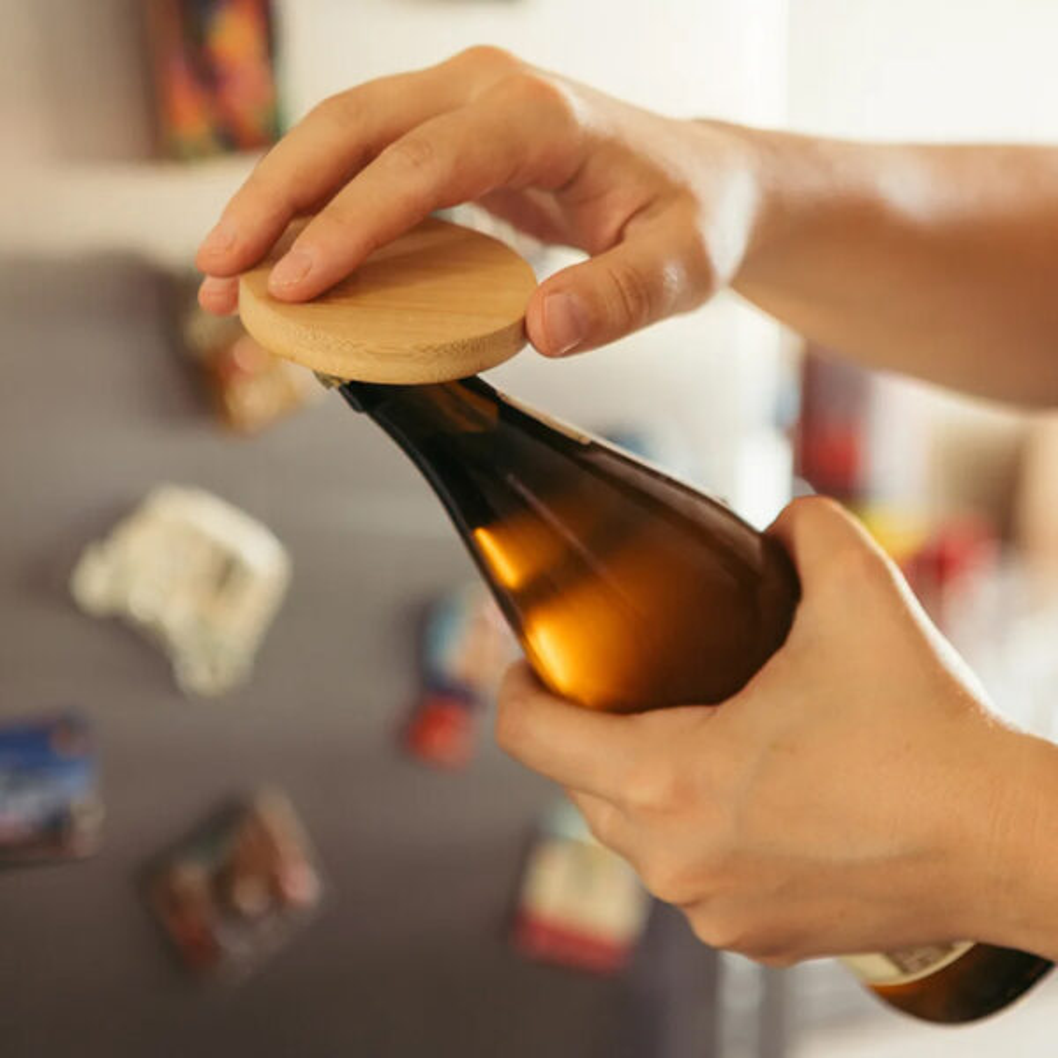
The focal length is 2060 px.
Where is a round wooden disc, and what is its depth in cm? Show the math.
Position in the image: (401, 309)
Opposite edges: (245, 327), (531, 291)
Apparent size = √((531 − 245)² + (327 − 291)²) = 288 px
Real size ≈ 6.8 cm
Depth = focal length × real size / apparent size = 2060 × 6.8 / 288 = 48.6 cm
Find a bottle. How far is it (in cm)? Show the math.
Position in the image: (635, 600)
Opposite edges: (371, 383), (1005, 1002)
Apparent size = √((1005 − 371)² + (1002 − 383)²) = 886 px
Real size ≈ 24.5 cm
Depth = focal length × real size / apparent size = 2060 × 24.5 / 886 = 57.0 cm
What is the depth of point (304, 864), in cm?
78.2
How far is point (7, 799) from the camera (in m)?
0.714
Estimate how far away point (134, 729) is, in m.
0.726
